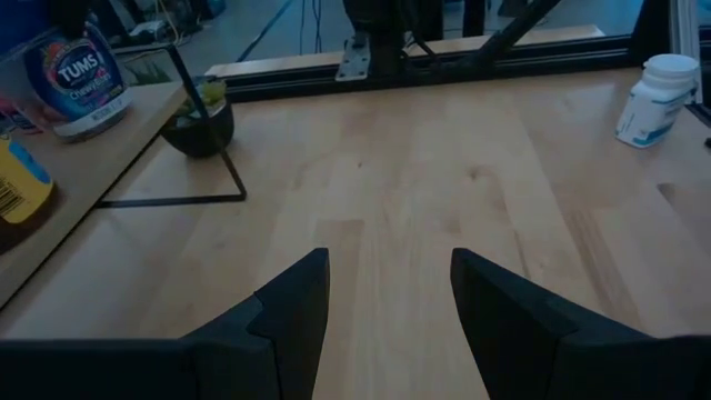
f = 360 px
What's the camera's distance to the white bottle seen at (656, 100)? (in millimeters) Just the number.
347

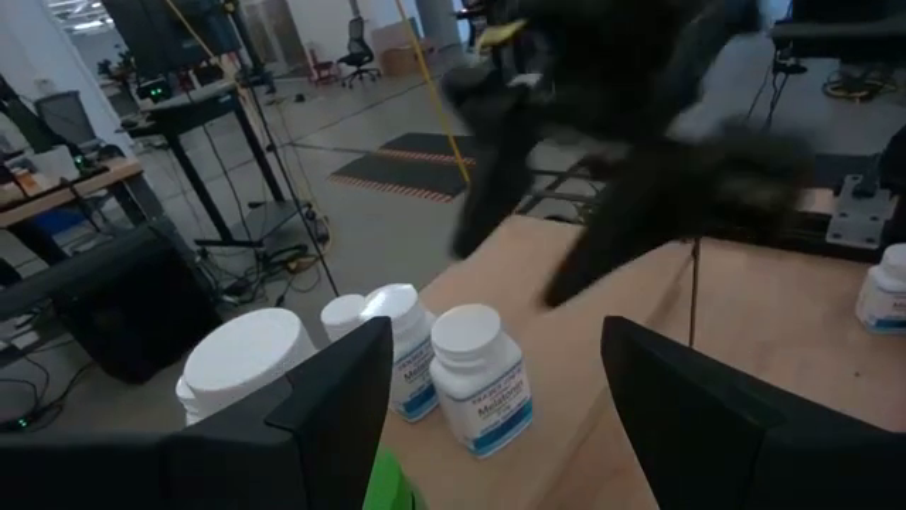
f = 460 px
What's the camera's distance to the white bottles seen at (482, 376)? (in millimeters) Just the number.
247

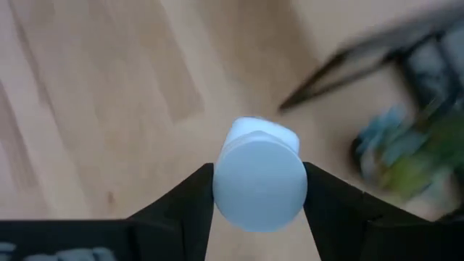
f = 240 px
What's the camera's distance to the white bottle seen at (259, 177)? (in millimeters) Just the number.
91

